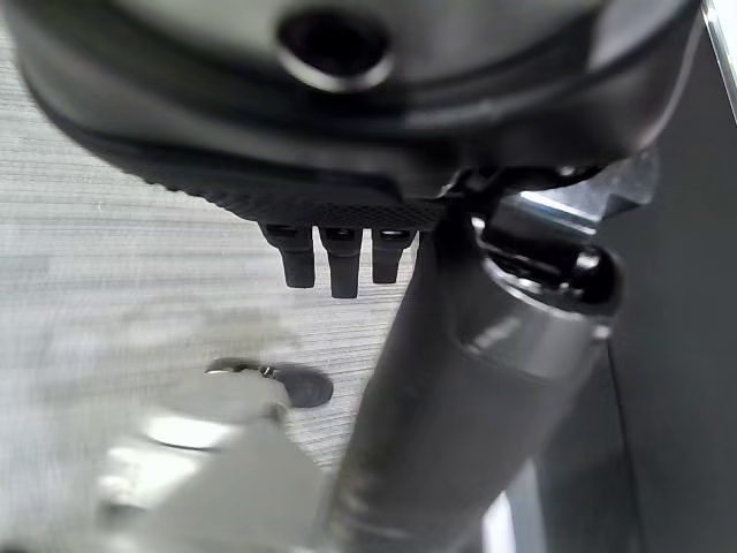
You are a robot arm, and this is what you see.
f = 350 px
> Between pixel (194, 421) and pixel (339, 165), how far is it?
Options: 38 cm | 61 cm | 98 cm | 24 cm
24 cm
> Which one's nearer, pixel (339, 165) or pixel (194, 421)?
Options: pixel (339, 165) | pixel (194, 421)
pixel (339, 165)
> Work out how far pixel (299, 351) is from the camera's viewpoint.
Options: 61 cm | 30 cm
61 cm
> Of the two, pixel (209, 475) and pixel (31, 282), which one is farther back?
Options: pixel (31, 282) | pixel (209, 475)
pixel (31, 282)
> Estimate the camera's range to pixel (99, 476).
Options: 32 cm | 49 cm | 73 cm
49 cm
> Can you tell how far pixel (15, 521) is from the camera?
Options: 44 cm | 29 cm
44 cm
